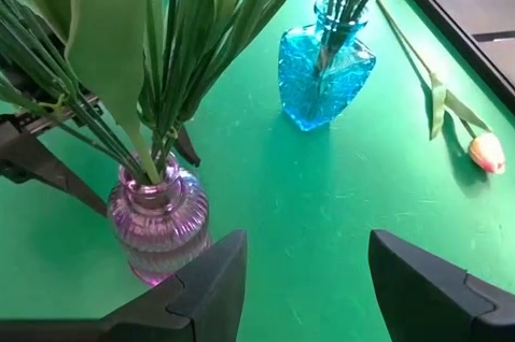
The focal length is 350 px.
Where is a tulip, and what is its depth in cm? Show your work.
Pixel: (485, 151)
Edge pixels: (480, 135), (493, 173)
Size in the image = √((493 − 480)² + (173 − 135)²) = 40 px
Actual size ≈ 4.5 cm
Distance from the camera = focal length × actual size ÷ size in the image = 350 × 4.5 ÷ 40 = 39.4 cm
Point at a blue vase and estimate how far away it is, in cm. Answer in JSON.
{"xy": [325, 67], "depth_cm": 30.4}
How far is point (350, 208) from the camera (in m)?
0.34
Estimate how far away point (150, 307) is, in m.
0.06
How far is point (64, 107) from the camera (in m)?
0.23
